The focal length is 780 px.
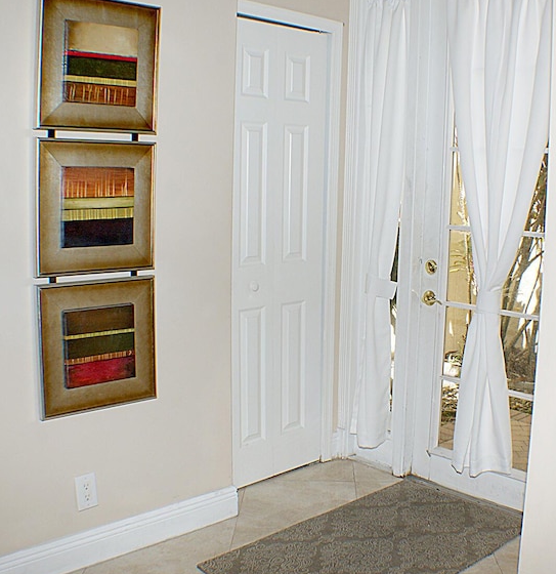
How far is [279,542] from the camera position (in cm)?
300

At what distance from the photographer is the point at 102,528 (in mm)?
2851

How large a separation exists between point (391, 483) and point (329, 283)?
0.94 m

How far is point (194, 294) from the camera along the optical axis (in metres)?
2.99

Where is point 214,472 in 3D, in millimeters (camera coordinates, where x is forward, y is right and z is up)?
(3151, -253, -737)

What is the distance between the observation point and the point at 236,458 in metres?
3.43

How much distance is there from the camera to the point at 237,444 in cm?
343

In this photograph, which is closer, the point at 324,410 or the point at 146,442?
the point at 146,442

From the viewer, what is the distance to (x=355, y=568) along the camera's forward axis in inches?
111

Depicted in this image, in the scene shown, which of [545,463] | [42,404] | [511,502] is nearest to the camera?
[545,463]

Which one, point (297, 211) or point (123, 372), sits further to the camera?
point (297, 211)

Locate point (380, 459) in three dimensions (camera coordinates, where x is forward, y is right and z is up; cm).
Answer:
(376, 49, -82)

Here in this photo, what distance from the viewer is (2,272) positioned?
8.26 feet

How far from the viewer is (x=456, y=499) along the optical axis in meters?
3.38

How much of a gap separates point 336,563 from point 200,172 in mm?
1511

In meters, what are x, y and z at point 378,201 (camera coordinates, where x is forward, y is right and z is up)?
(3.53, 0.45, 0.39)

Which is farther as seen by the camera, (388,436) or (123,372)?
(388,436)

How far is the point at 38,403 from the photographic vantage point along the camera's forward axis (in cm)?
264

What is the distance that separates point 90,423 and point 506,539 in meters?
1.63

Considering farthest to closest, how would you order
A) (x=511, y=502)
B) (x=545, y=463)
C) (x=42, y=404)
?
(x=511, y=502) → (x=42, y=404) → (x=545, y=463)

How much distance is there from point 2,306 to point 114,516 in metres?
0.90

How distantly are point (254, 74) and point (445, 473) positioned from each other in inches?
75.9

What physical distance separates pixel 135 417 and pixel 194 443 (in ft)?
0.96
